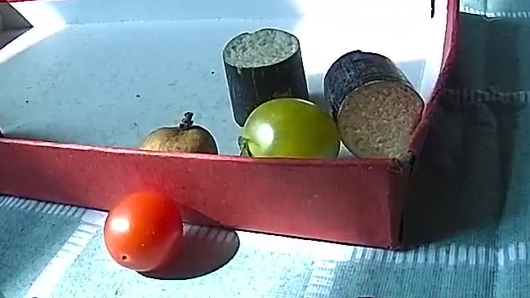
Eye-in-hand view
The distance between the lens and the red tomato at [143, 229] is 195 millimetres.
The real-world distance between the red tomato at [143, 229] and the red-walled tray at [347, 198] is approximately 65 millimetres.
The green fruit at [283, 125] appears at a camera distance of 208 millimetres.
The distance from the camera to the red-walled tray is 184 millimetres.
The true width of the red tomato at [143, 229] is 26 millimetres.
